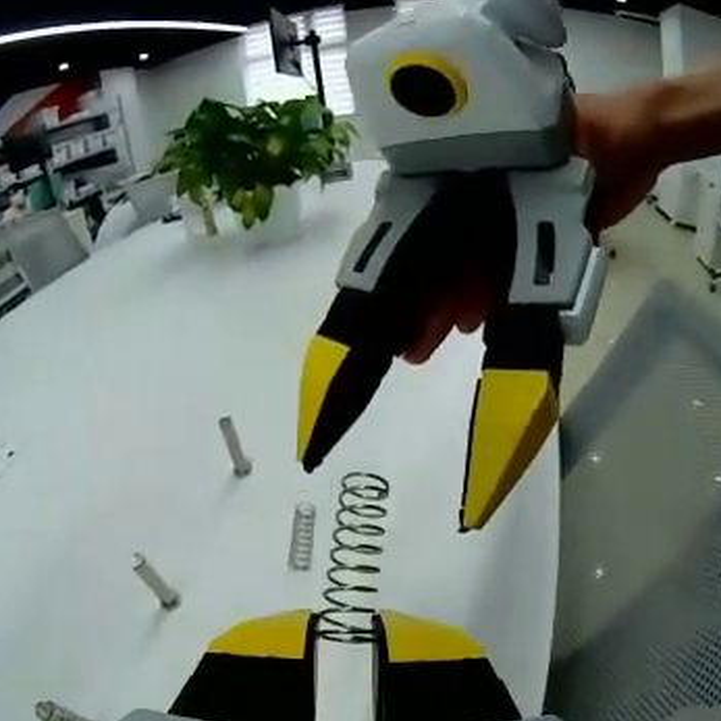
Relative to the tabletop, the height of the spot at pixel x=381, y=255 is two hundred nine millimetres.
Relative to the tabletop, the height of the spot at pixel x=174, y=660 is zero millimetres.
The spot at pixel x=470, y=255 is two hundred four millimetres above the tabletop.
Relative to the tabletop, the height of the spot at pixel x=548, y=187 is two hundred thirty-eight millimetres.
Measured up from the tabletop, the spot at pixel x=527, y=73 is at two hundred eighty millimetres.
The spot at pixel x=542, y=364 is one hundred ninety-seven millimetres above the tabletop.
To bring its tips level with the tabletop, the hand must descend one hundred forty-nine millimetres.
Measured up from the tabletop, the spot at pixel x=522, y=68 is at two hundred eighty-two millimetres.
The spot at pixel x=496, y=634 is zero millimetres above the tabletop.
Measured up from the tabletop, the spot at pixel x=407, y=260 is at two hundred seven millimetres.
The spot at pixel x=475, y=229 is two hundred fifteen millimetres above the tabletop.
